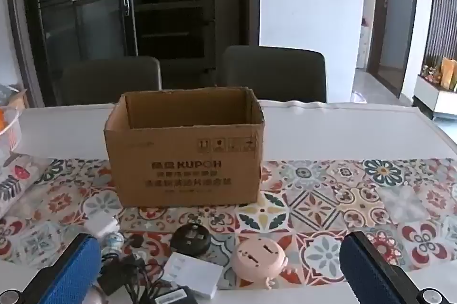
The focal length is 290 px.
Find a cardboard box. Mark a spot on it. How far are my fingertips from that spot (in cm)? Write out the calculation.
Where the fingertips would meet: at (221, 232), depth ≈ 12.9 cm
Cardboard box: at (176, 147), depth ≈ 40.6 cm
Forward = object depth − fingertip depth = 40.6 − 12.9 = 27.7 cm
Right of the fingertips ≈ -6.1 cm
Down from the fingertips ≈ -4.3 cm
Distance = √(forward² + right² + down²) = √(27.7² + (-6.1)² + (-4.3)²) = 28.7 cm
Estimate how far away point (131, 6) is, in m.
1.525
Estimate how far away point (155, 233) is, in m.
0.437
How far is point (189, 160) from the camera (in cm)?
41.9
